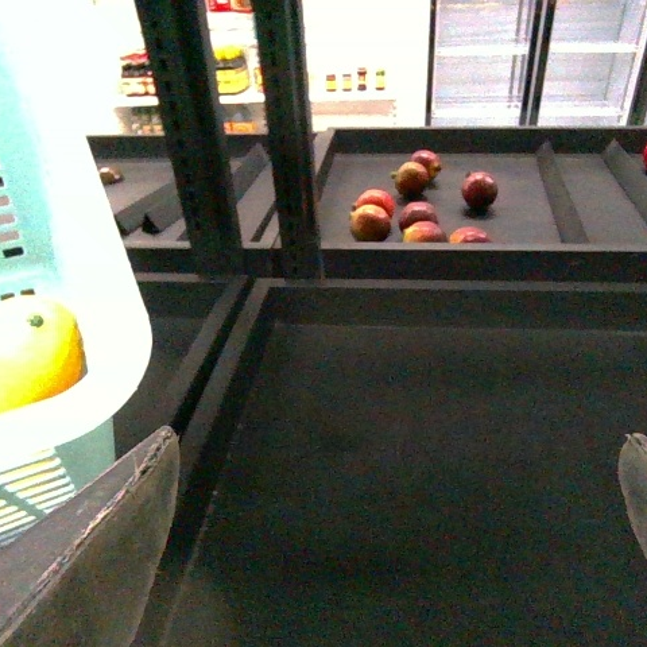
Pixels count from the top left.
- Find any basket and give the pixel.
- <58, 163>
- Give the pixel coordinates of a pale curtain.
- Not in view.
